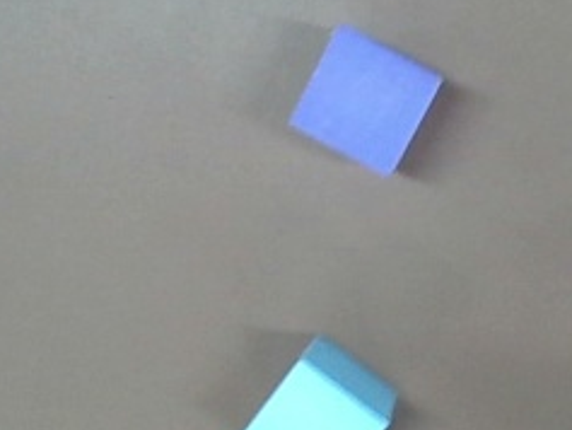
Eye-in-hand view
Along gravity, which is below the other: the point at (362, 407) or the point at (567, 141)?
the point at (567, 141)
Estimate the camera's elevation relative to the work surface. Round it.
22 in
